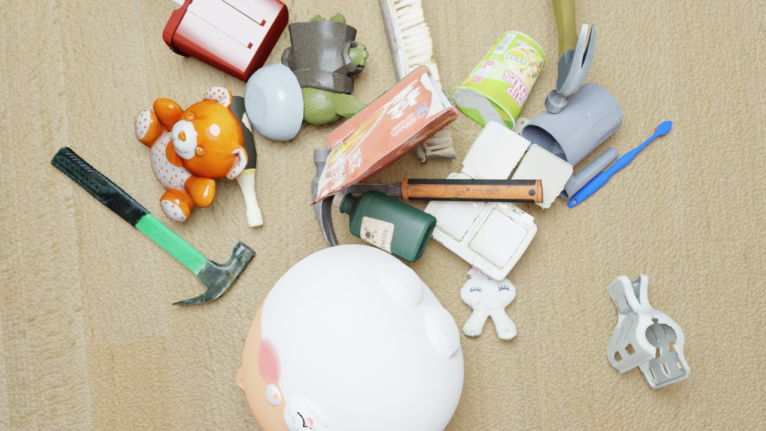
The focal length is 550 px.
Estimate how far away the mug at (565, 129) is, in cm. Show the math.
Edges: (545, 150), (612, 94)
Real span: about 11.7 cm
Apparent span = sqrt((612 - 545)^2 + (150 - 94)^2) = 87 px
Distance from the camera = focal length * real span / apparent span = 550 * 11.7 / 87 = 74.0 cm
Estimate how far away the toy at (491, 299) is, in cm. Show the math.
Edges: (474, 266), (474, 337)
Real span: about 10.0 cm
Apparent span = 337 - 266 = 71 px
Distance from the camera = focal length * real span / apparent span = 550 * 10.0 / 71 = 77.5 cm
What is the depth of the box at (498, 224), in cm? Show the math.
Edges: (530, 142), (458, 256)
Real span: about 18.0 cm
Apparent span = sqrt((530 - 458)^2 + (256 - 142)^2) = 135 px
Distance from the camera = focal length * real span / apparent span = 550 * 18.0 / 135 = 73.3 cm
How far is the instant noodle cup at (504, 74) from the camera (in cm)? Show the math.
Edges: (521, 32), (477, 123)
Real span: about 13.7 cm
Apparent span = sqrt((521 - 477)^2 + (123 - 32)^2) = 101 px
Distance from the camera = focal length * real span / apparent span = 550 * 13.7 / 101 = 74.6 cm
